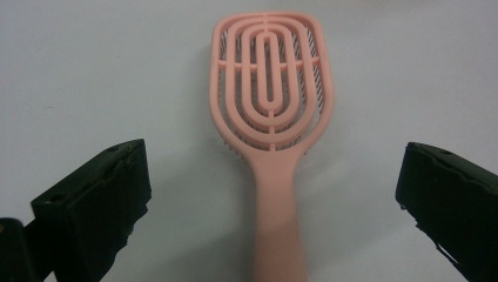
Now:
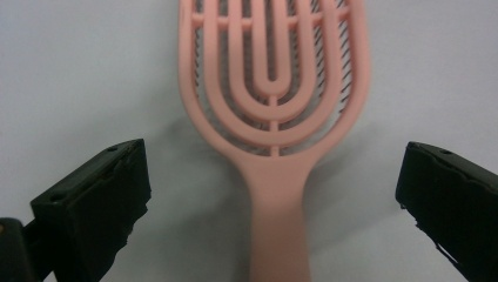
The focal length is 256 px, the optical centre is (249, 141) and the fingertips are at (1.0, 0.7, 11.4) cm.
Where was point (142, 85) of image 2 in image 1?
[179, 111]
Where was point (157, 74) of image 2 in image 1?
[192, 102]
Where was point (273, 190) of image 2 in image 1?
[271, 175]
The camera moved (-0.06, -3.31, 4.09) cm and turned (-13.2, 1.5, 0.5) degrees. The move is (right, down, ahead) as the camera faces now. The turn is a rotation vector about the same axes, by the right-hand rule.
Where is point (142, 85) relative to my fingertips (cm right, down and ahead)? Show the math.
Match in image 1: (179, 111)
Lens distortion: small
Without the rotation = (179, 111) rotated by (13.2, -1.5, -0.5) degrees = (167, 49)
Parallax in y = 49 − 85 = -36 px
Pixels from centre = 49 − 141 = -92 px
Depth = (focal length × move down − pixels from centre × move ahead) / parallax = (256 × (-3.31) − (-92) × 4.09) / (-36) = (-847.36 − (-376.28)) / (-36) = -471.08 / (-36) = 13.1 cm
Right of the camera = (x − centre x) × depth / focal length = (142 − 249) × 13.1 / 256 = -5.5 cm
Down from the camera = (y − centre y) × depth / focal length = (85 − 141) × 13.1 / 256 = -2.9 cm
Offset = (right, down, depth) − fingertips = (-5.5, -2.9, 13.1) − (1.0, 0.7, 11.4) = (-6.5, -3.6, 1.7) cm
Would closing now pinch that exact spot? no
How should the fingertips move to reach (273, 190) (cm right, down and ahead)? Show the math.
Match in image 1: (271, 175)
Lens distortion: small
Without the rotation = (271, 175) rotated by (13.2, -1.5, -0.5) degrees = (264, 116)
Parallax in y = 116 − 190 = -74 px
Pixels from centre = 116 − 141 = -25 px
Depth = (focal length × move down − pixels from centre × move ahead) / parallax = (256 × (-3.31) − (-25) × 4.09) / (-74) = (-847.36 − (-102.25)) / (-74) = -745.11 / (-74) = 10.1 cm
Right of the camera = (x − centre x) × depth / focal length = (273 − 249) × 10.1 / 256 = 0.9 cm
Down from the camera = (y − centre y) × depth / focal length = (190 − 141) × 10.1 / 256 = 1.9 cm
Offset = (right, down, depth) − fingertips = (0.9, 1.9, 10.1) − (1.0, 0.7, 11.4) = (-0.1, 1.2, -1.3) cm
Would closing now pinch that exact spot? yes
